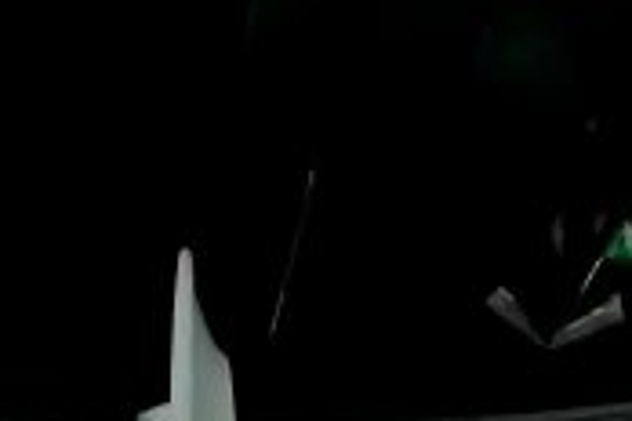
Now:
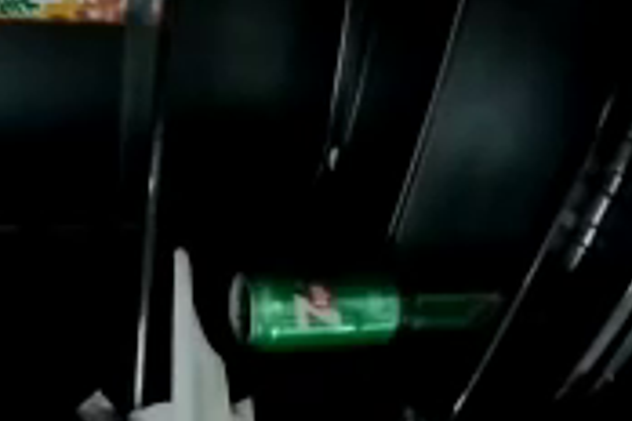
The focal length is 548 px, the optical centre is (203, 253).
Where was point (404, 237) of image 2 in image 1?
out of view
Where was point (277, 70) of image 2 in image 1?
[569, 48]
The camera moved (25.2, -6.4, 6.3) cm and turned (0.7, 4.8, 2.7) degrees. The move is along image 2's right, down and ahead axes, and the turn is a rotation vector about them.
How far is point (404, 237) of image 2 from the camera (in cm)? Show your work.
In image 1: out of view, so can't triangulate
Depth by eye ≈ 38.9 cm
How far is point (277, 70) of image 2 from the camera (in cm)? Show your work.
In image 1: (569, 48)
Lens distortion: too large to triangulate
Depth by eye ≈ 43.9 cm
